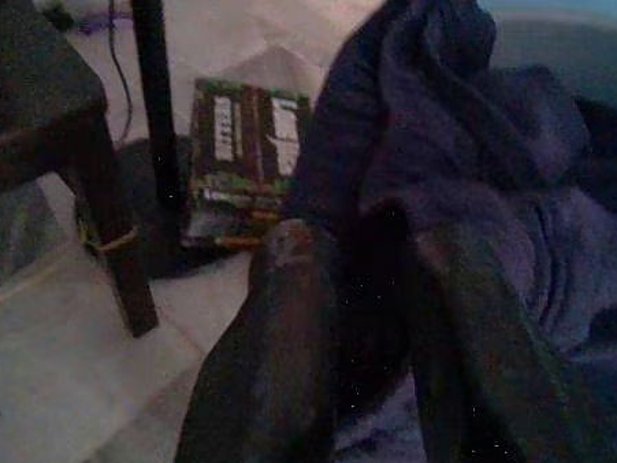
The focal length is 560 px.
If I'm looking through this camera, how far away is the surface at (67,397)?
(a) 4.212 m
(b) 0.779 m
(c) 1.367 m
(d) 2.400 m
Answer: b
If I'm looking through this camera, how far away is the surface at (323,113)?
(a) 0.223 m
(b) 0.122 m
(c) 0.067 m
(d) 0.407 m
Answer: a
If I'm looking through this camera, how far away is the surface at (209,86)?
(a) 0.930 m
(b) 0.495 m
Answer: a
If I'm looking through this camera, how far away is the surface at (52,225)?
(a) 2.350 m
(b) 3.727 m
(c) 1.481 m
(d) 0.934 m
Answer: d
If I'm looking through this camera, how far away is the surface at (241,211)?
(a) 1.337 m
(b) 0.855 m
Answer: b
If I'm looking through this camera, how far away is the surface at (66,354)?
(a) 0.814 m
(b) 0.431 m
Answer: a
